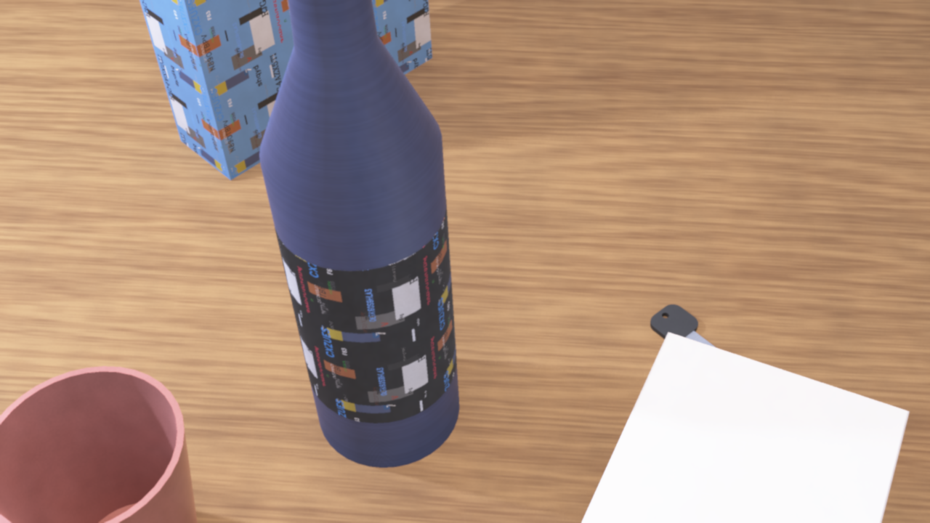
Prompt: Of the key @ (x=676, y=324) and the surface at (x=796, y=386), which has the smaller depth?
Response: For the key @ (x=676, y=324) versus the surface at (x=796, y=386), closer to the camera is the surface at (x=796, y=386).

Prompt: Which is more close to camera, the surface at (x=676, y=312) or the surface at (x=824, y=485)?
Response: Measured from the camera, the closer of the surface at (x=676, y=312) and the surface at (x=824, y=485) is the surface at (x=824, y=485).

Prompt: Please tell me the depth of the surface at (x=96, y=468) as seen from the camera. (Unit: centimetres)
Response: The estimated depth of the surface at (x=96, y=468) from the camera is 53.0 cm.

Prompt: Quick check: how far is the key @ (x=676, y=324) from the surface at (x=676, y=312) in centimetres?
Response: The surface at (x=676, y=312) lies at a distance from the key @ (x=676, y=324) of about 0.9 cm.

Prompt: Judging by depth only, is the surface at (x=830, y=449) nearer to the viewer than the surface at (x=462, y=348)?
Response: Yes

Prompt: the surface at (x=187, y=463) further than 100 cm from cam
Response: No

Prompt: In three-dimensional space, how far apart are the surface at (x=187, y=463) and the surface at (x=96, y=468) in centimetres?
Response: Straight-line distance, the surface at (x=187, y=463) to the surface at (x=96, y=468): 7.4 cm.

